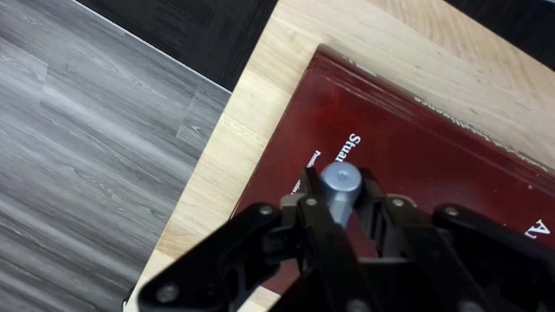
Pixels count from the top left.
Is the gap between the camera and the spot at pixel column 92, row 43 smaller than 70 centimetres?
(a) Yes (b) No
b

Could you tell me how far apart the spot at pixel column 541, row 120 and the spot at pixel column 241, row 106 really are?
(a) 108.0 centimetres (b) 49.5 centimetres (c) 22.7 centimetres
c

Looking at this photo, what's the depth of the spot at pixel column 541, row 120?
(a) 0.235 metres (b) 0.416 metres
a

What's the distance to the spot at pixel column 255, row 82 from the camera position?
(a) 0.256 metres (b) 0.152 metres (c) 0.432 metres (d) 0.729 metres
a

